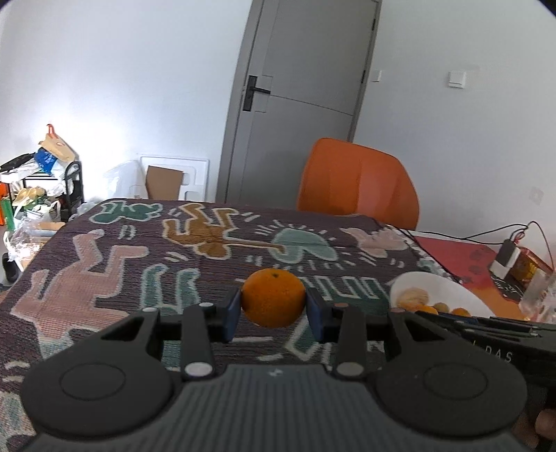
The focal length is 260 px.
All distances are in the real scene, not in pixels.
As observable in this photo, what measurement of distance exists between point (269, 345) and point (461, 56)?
4.454 feet

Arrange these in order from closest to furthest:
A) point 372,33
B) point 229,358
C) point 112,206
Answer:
point 229,358 → point 112,206 → point 372,33

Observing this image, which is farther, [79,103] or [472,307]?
[79,103]

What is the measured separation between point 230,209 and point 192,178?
122.9 cm

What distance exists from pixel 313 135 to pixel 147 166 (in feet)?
3.688

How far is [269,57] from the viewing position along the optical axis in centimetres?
134.7

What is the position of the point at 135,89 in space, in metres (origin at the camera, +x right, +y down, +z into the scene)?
(-0.868, -0.888, 1.255)

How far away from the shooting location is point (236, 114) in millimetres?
1487

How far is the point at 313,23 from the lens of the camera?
1268 mm

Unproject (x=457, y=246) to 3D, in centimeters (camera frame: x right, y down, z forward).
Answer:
(52.8, 4.0, 61.6)

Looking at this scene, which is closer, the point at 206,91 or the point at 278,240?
the point at 278,240

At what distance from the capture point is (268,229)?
0.450m

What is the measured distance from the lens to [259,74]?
1392 millimetres

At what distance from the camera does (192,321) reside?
0.088 metres

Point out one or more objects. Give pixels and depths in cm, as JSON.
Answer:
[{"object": "red mat", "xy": [462, 254], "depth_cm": 57.4}, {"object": "grey door", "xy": [299, 101], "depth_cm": 152.8}, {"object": "orange chair", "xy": [358, 183], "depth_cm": 84.5}, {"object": "patterned cloth", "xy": [104, 264], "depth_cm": 28.1}]

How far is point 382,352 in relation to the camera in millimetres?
244

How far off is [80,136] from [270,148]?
52.17 inches

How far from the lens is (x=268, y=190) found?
1779 millimetres
